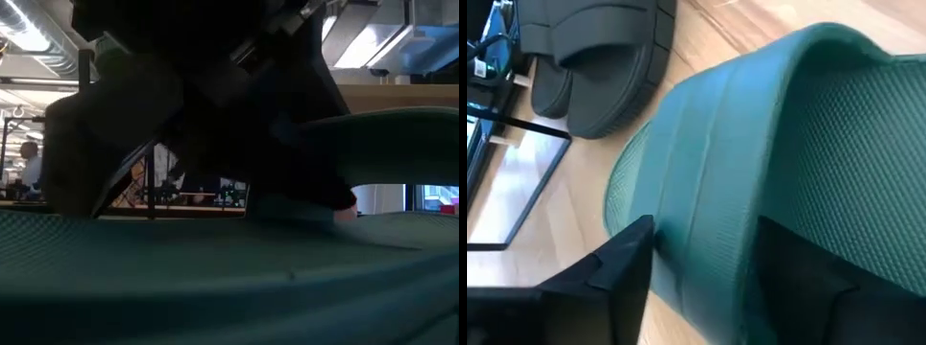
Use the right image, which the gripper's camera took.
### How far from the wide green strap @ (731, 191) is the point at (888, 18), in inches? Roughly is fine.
The distance is about 4 inches.

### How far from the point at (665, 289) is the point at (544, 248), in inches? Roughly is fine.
The distance is about 10 inches.

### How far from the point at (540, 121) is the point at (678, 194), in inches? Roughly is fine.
The distance is about 12 inches.

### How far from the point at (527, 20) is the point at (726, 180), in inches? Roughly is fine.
The distance is about 11 inches.

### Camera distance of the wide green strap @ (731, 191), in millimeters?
It's 88 millimeters away.

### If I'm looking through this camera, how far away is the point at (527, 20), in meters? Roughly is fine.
The point at (527, 20) sits about 0.26 meters away.

